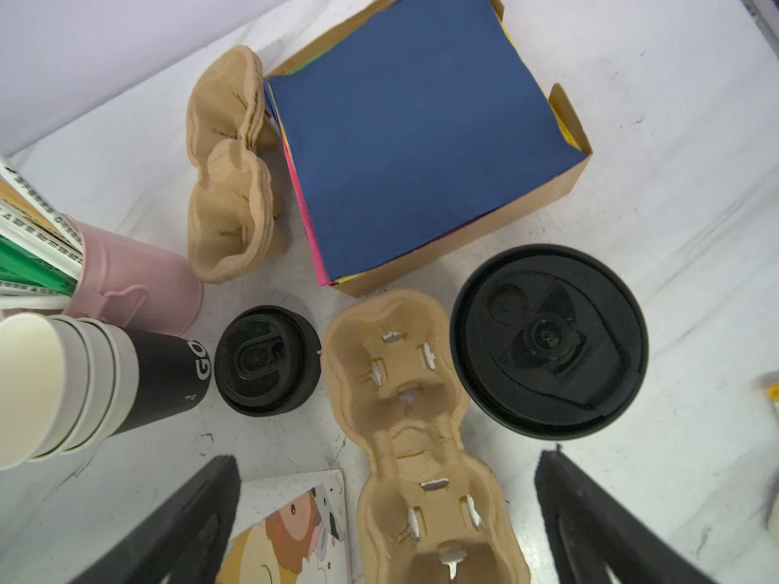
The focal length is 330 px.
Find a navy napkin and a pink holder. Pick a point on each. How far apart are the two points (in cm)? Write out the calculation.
Navy napkin: at (418, 147), depth ≈ 26.1 cm
Pink holder: at (139, 282), depth ≈ 28.5 cm
Difference across the image ≈ 26.0 cm
Depth difference = 28.5 − 26.1 = 2.4 cm
Distance = √(difference across the image² + depth difference²) = √(26.0² + 2.4²) = 26.1 cm
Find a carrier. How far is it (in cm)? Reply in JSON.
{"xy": [406, 403], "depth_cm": 27.1}
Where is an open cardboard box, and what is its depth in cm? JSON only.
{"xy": [565, 187], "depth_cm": 25.8}
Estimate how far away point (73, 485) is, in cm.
35.6
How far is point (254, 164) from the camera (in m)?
0.277
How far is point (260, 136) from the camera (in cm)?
32.2
